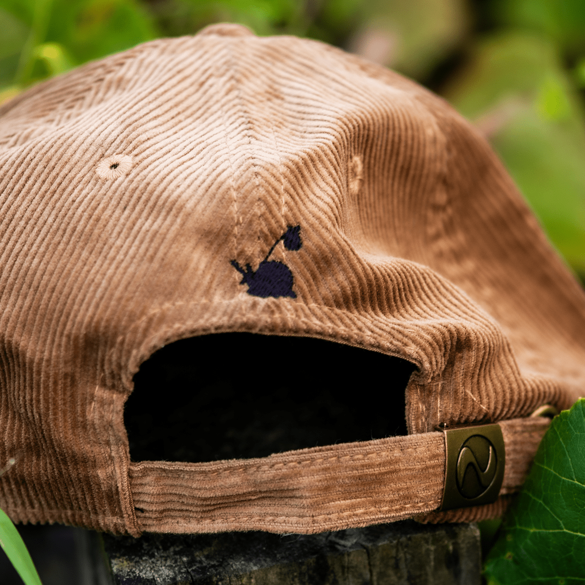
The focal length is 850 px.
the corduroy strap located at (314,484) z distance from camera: 24 centimeters
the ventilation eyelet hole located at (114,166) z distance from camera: 24 centimeters
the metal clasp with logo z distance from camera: 26 centimeters
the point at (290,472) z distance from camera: 24 centimeters
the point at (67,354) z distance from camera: 24 centimeters
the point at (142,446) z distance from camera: 29 centimeters
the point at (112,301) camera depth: 23 centimeters
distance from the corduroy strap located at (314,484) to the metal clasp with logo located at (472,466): 5 centimeters
